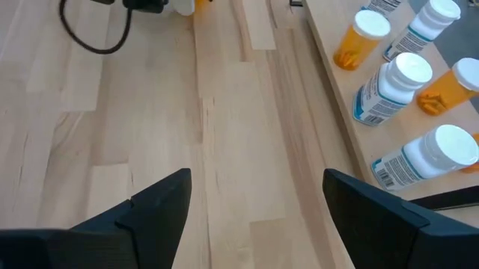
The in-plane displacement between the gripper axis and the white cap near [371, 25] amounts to 0.151 m right and 0.077 m up.
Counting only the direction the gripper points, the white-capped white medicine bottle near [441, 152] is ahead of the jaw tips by 0.092 m.
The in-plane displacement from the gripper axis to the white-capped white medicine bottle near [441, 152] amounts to 0.164 m right and 0.031 m down.
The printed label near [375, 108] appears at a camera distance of 0.281 m.
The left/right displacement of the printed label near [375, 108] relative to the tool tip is 0.149 m right.
